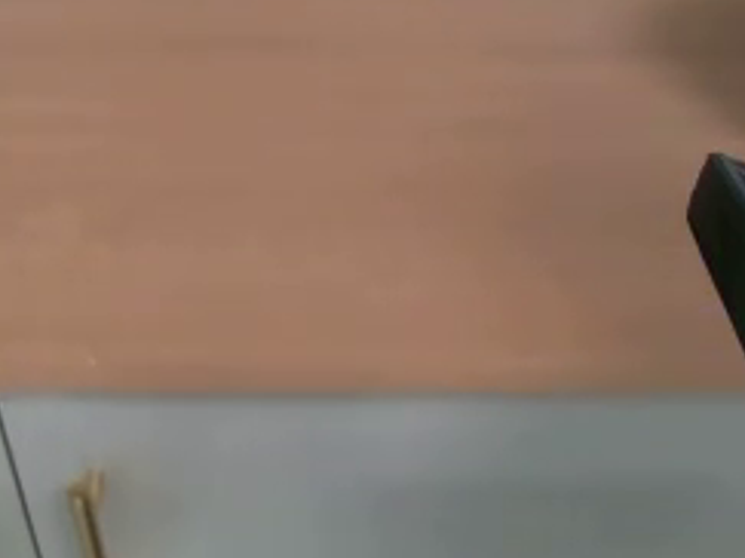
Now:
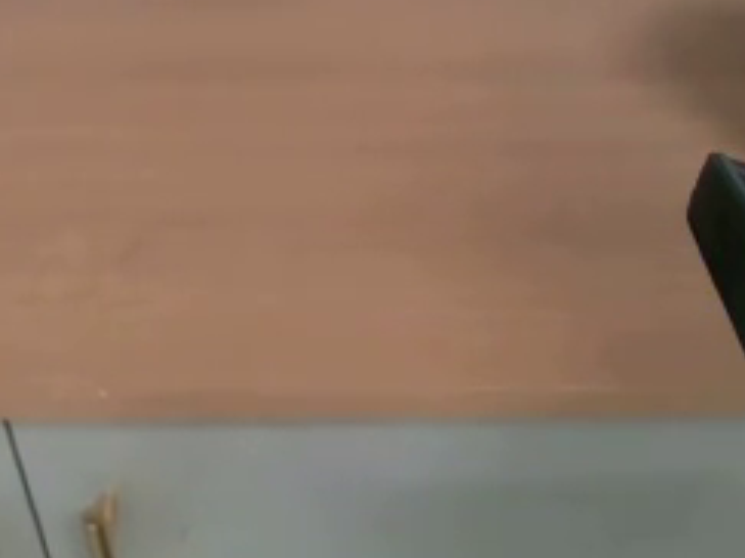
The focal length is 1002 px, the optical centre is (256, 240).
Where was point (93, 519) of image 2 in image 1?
[79, 495]
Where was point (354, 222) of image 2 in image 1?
[349, 197]
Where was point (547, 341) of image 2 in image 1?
[544, 317]
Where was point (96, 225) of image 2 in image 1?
[88, 197]
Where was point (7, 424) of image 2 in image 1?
out of view
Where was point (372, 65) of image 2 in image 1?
[369, 45]
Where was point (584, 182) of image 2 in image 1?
[582, 161]
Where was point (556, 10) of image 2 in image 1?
out of view
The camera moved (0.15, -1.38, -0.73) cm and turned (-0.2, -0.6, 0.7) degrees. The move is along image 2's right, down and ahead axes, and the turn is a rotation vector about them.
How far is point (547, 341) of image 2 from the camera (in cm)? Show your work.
Match in image 1: (544, 317)
Lens distortion: small
Without the rotation = (544, 317) rotated by (0.2, 0.6, -0.7) degrees = (556, 310)
Parallax in y = 310 - 341 = -31 px
Pixels from centre = 310 - 240 = 70 px
Depth = (focal length * move down - pixels from centre * move ahead) / parallax = (1002 * (-1.38) - 70 * (-0.73)) / (-31) = (-1382.76 - (-51.1)) / (-31) = -1331.66 / (-31) = 43.0 cm
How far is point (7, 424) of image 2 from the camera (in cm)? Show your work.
Match in image 1: out of view, so can't triangulate
Estimated depth ≈ 43.1 cm
